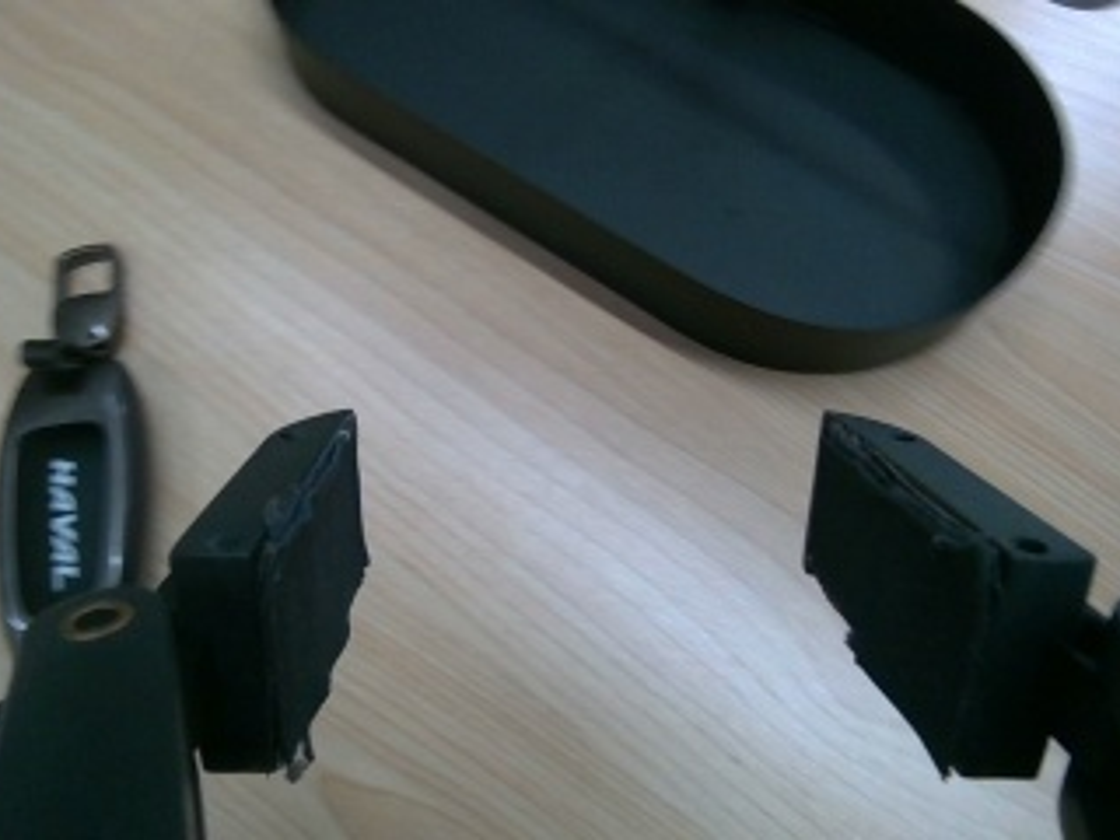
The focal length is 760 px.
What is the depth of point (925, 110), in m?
0.28
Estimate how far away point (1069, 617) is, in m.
0.07
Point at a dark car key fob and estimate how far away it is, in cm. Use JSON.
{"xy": [71, 481], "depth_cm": 20.7}
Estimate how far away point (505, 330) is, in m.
0.24
